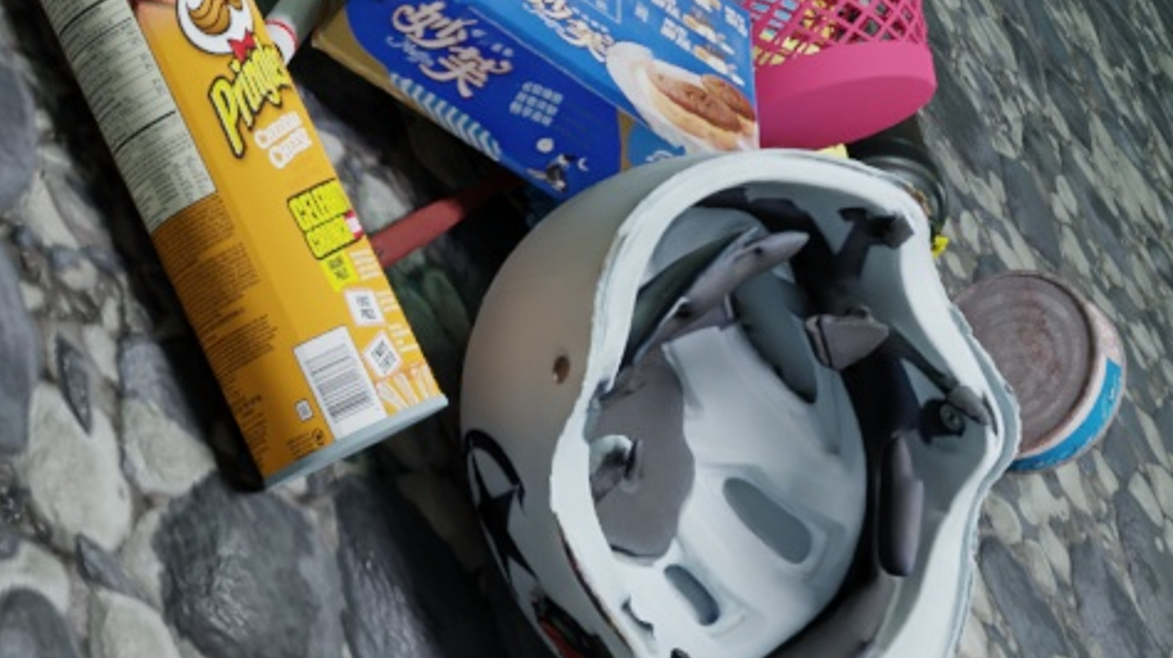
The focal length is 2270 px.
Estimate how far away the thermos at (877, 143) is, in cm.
151.3
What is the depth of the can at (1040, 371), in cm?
150.4
